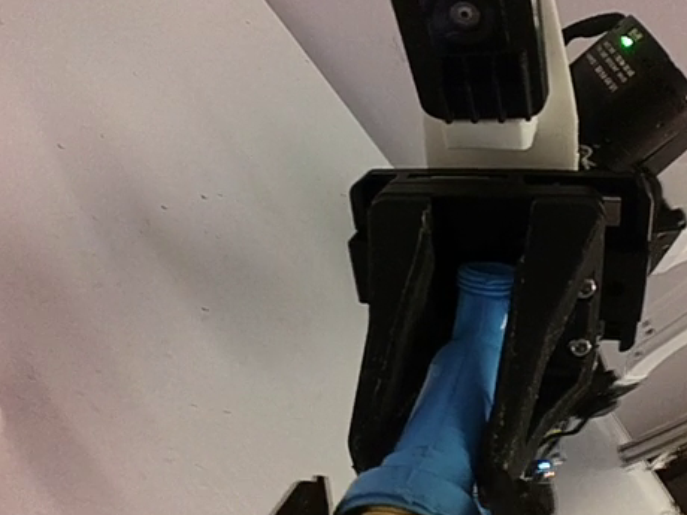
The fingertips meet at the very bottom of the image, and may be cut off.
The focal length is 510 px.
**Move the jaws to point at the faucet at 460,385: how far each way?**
Right by 0.4 in, up by 0.5 in.

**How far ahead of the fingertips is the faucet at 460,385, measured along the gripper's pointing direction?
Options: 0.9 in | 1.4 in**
0.9 in

